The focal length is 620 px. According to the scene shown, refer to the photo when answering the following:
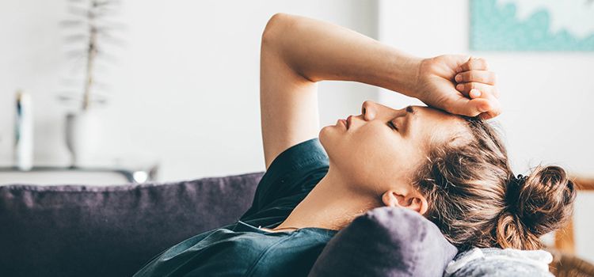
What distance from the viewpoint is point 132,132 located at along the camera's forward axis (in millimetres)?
3186

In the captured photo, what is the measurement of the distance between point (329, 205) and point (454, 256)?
278mm

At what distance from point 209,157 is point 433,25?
1295 mm

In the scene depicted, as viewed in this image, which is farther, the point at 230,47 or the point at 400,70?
the point at 230,47

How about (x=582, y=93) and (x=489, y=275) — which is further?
(x=582, y=93)

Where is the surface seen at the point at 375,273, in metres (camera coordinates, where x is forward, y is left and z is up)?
(0.69, -0.09, -0.15)

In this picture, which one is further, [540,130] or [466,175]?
[540,130]

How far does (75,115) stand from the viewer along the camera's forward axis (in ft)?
9.19

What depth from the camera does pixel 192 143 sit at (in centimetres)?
320

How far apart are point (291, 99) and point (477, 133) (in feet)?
1.53

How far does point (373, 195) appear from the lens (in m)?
1.15

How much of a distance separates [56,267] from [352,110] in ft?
6.76

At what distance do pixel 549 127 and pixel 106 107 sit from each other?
2.21 m

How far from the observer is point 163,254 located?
1149 millimetres

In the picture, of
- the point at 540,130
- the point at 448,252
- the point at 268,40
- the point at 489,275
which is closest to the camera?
the point at 489,275

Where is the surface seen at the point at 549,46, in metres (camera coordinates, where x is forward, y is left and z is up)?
(3.04, -1.24, 0.45)

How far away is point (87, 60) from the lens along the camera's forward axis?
10.2 ft

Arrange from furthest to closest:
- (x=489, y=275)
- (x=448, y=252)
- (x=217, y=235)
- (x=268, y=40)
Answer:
(x=268, y=40)
(x=217, y=235)
(x=448, y=252)
(x=489, y=275)

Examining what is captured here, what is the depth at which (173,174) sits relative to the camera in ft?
10.6

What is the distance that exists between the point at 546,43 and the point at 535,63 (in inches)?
4.7

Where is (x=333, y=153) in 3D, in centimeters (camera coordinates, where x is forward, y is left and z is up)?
(119, -7, -3)

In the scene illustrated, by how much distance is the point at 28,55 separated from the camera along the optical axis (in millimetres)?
3123

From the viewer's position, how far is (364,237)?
0.69m
